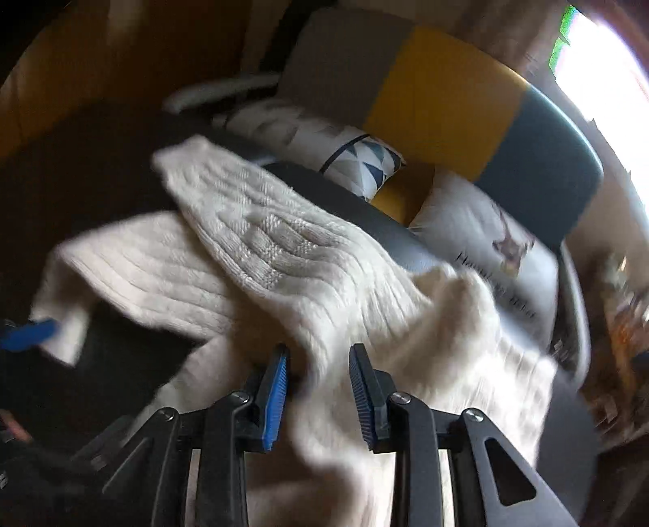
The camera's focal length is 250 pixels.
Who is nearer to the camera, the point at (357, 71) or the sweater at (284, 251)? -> the sweater at (284, 251)
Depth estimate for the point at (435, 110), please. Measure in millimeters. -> 533 millimeters
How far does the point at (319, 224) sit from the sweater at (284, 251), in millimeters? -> 35 millimeters
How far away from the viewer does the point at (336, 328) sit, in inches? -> 5.2 inches
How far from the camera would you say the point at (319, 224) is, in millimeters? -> 186 millimeters
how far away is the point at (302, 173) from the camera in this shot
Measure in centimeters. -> 29.2 centimeters
